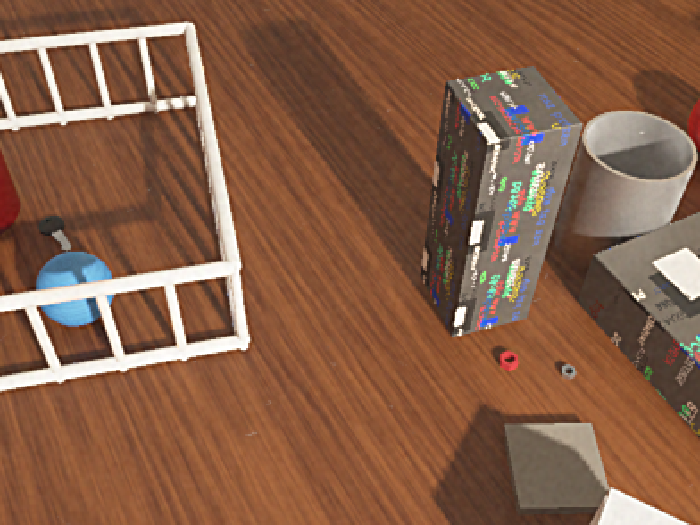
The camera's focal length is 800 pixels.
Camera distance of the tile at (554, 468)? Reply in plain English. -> About 21.3in from the camera.
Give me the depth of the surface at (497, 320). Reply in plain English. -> It's roughly 24.7in from the lens.
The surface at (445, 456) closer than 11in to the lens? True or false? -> false
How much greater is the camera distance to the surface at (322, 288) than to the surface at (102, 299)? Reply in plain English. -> About 4.7in.
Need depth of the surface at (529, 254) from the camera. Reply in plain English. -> That's 22.7in.
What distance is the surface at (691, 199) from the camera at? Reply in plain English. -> The depth is 29.1in.
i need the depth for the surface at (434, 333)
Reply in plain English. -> Around 24.7in.
